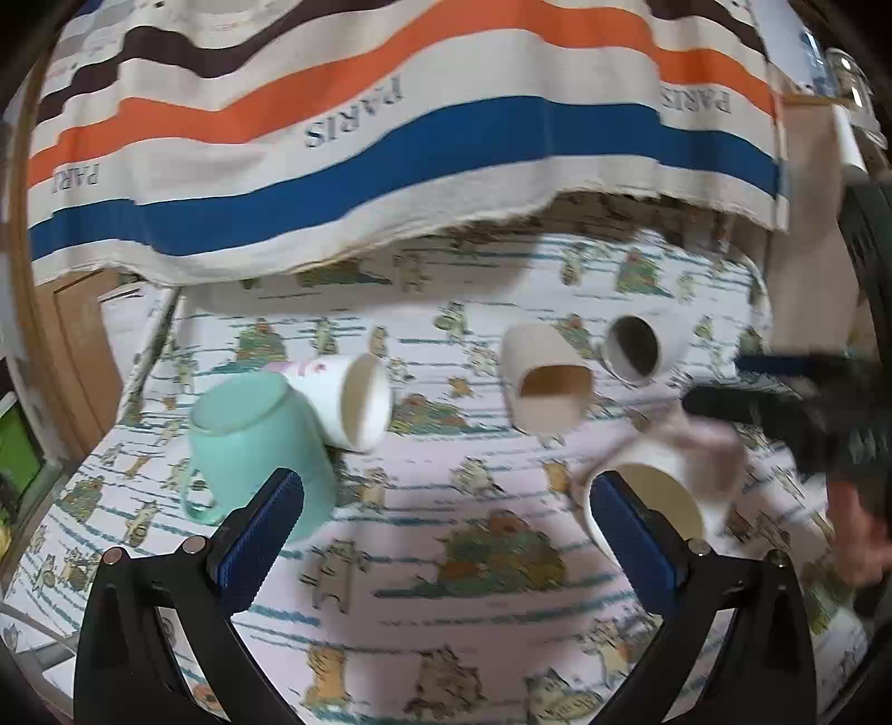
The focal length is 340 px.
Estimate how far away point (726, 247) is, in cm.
36.2
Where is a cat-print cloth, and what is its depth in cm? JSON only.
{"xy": [453, 590], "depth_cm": 16.3}
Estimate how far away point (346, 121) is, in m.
0.270
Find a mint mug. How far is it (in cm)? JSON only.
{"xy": [252, 426], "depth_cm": 15.8}
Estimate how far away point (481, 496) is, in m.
0.227
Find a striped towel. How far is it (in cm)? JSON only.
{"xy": [271, 137], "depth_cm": 27.5}
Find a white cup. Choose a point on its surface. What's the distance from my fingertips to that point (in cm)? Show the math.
Where the fingertips would meet: at (443, 461), depth ≈ 13.1 cm
White cup: at (363, 404), depth ≈ 30.0 cm
Ahead = object depth - fingertip depth = 30.0 - 13.1 = 16.9 cm
Right of the fingertips ≈ -7.2 cm
Down from the fingertips ≈ -0.7 cm
Total distance = √(ahead² + right² + down²) = √(16.9² + (-7.2)² + (-0.7)²) = 18.4 cm
